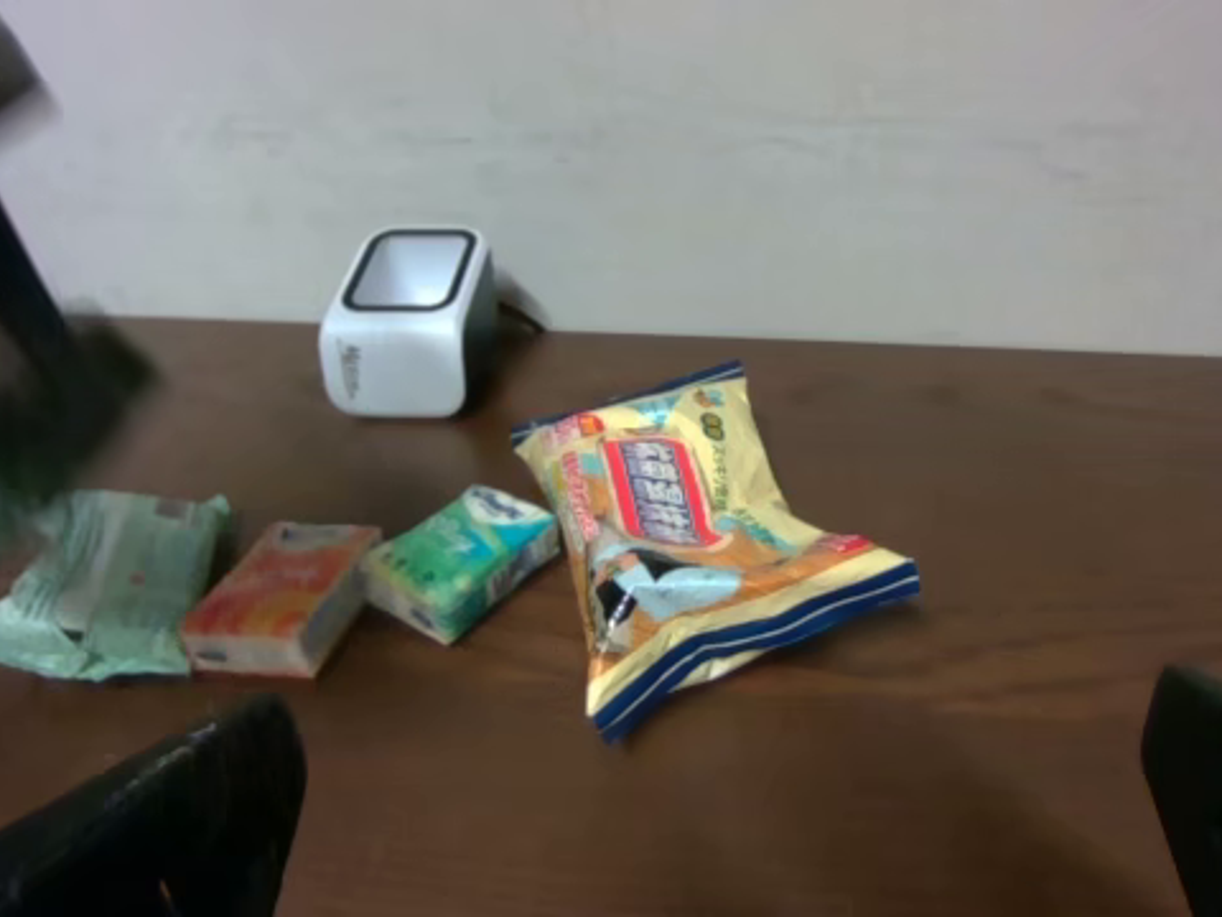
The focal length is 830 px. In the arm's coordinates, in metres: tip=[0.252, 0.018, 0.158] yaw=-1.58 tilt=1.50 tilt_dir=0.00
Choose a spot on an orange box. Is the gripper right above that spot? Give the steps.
Orange box: pixel (266, 625)
Going straight down, the gripper lands: below the image
Error right in the image ≈ -0.174 m
Error up in the image ≈ 0.177 m
Image right, in the arm's axes = (cos(yaw), sin(yaw)) = (cos(-1.58), sin(-1.58)) = (-0.009, -1.000)
Image up, in the arm's axes = (-sin(yaw), cos(yaw)) = (1.000, -0.009)
Move = error right * image right + error up * image up = -0.174 * (-0.009, -1.000) + 0.177 * (1.000, -0.009) = (0.179, 0.172) m
New position = tip + move = (0.252, 0.018) + (0.179, 0.172) = (0.431, 0.190) m
Distance to move = sqrt(0.179^2 + 0.172^2) = 0.248 m
Lined up (within 0.02 m)? 0.248 >= 0.02, so no
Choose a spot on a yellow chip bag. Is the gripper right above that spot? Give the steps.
Yellow chip bag: pixel (711, 582)
Going straight down, the gripper lands: below the image
Error right in the image ≈ -0.003 m
Error up in the image ≈ 0.170 m
Image right, in the arm's axes = (cos(yaw), sin(yaw)) = (cos(-1.58), sin(-1.58)) = (-0.009, -1.000)
Image up, in the arm's axes = (-sin(yaw), cos(yaw)) = (1.000, -0.009)
Move = error right * image right + error up * image up = -0.003 * (-0.009, -1.000) + 0.170 * (1.000, -0.009) = (0.170, 0.001) m
New position = tip + move = (0.252, 0.018) + (0.170, 0.001) = (0.422, 0.019) m
Distance to move = sqrt(0.170^2 + 0.001^2) = 0.170 m
Lined up (within 0.02 m)? 0.170 >= 0.02, so no
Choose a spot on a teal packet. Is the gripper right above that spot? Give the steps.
Teal packet: pixel (90, 612)
Going straight down, the gripper lands: below the image
Error right in the image ≈ -0.240 m
Error up in the image ≈ 0.176 m
Image right, in the arm's axes = (cos(yaw), sin(yaw)) = (cos(-1.58), sin(-1.58)) = (-0.009, -1.000)
Image up, in the arm's axes = (-sin(yaw), cos(yaw)) = (1.000, -0.009)
Move = error right * image right + error up * image up = -0.240 * (-0.009, -1.000) + 0.176 * (1.000, -0.009) = (0.178, 0.238) m
New position = tip + move = (0.252, 0.018) + (0.178, 0.238) = (0.430, 0.256) m
Distance to move = sqrt(0.178^2 + 0.238^2) = 0.297 m
Lined up (within 0.02 m)? 0.297 >= 0.02, so no
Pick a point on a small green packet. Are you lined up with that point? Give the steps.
Small green packet: pixel (456, 561)
Going straight down, the gripper lands: below the image
Error right in the image ≈ -0.108 m
Error up in the image ≈ 0.210 m
Image right, in the arm's axes = (cos(yaw), sin(yaw)) = (cos(-1.58), sin(-1.58)) = (-0.009, -1.000)
Image up, in the arm's axes = (-sin(yaw), cos(yaw)) = (1.000, -0.009)
Move = error right * image right + error up * image up = -0.108 * (-0.009, -1.000) + 0.210 * (1.000, -0.009) = (0.211, 0.106) m
New position = tip + move = (0.252, 0.018) + (0.211, 0.106) = (0.463, 0.124) m
Distance to move = sqrt(0.211^2 + 0.106^2) = 0.236 m
Lined up (within 0.02 m)? 0.236 >= 0.02, so no
